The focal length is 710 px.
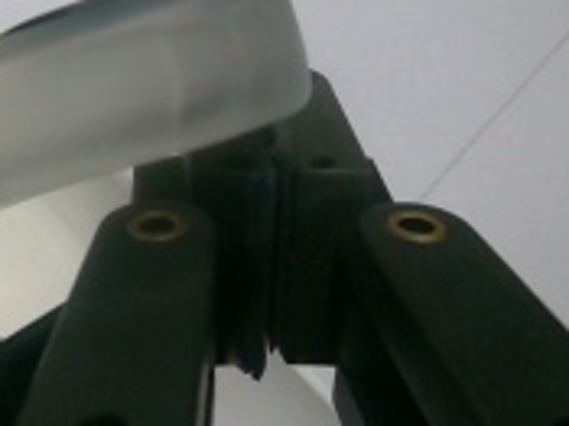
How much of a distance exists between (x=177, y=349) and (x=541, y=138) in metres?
0.317

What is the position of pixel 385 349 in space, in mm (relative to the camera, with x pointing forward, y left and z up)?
(78, -10, -14)

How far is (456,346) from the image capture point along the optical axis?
2.59 inches

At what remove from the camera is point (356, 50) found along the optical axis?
1.130 ft

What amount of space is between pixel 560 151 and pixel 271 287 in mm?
289

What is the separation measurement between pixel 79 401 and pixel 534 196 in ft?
1.013

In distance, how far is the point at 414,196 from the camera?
322 millimetres

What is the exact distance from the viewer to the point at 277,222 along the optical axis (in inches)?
3.61

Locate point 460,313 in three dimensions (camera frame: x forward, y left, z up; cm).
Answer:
(7.0, -1.6, -0.9)

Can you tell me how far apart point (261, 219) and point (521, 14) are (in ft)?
1.070

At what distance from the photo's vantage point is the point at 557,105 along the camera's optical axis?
0.358 m

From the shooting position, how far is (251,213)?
91 millimetres

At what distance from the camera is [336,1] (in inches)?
13.89

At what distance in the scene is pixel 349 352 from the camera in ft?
0.292

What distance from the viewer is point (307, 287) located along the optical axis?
91mm

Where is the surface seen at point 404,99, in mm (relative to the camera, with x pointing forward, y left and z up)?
(340, -55, 54)
